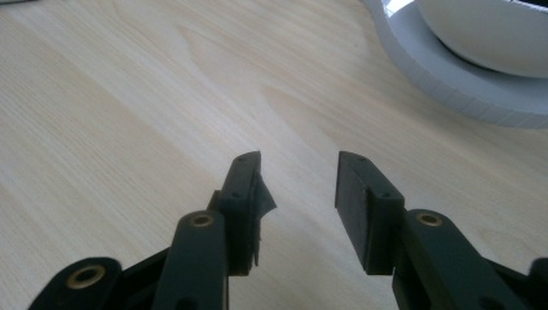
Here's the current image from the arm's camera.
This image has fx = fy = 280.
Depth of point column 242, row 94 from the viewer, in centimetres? 18.3 cm
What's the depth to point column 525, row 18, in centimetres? 11.1 cm
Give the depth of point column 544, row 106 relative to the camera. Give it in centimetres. 15.3 cm
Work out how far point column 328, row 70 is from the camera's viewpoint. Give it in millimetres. 187 mm
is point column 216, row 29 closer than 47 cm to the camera yes
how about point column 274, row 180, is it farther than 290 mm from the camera no
